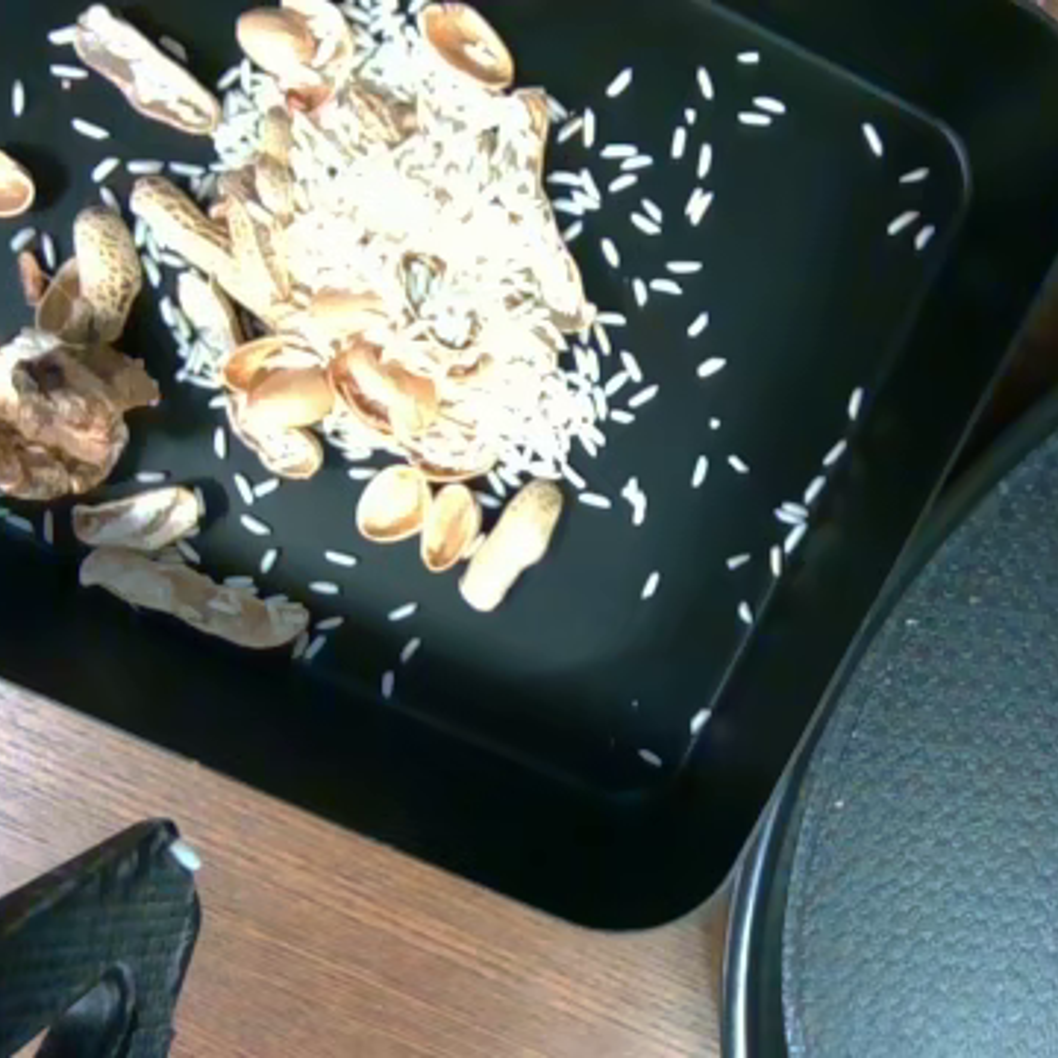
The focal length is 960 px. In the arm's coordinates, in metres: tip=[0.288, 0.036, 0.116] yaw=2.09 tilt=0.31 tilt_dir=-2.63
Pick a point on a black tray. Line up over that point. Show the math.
Black tray: at (530, 768)
Where the gripper would land: (661, 600)
Gap right in the picture ≈ -0.031 m
Gap up in the picture ≈ -0.041 m
Picture right, in the arm's axes = (cos(yaw), sin(yaw)) = (cos(2.09), sin(2.09)) = (-0.496, 0.868)
Picture up, in the arm's axes = (-sin(yaw), cos(yaw)) = (-0.868, -0.496)
Move = gap right × picture right + gap up × picture up = -0.031 × (-0.496, 0.868) + (-0.041) × (-0.868, -0.496) = (0.051, -0.007) m
Goal = tip + move = (0.288, 0.036) + (0.051, -0.007) = (0.339, 0.029) m
Distance to move = √(0.051² + (-0.007)²) = 0.051 m
Lined up before moving (within 0.02 m)? 0.051 ≥ 0.02, so no
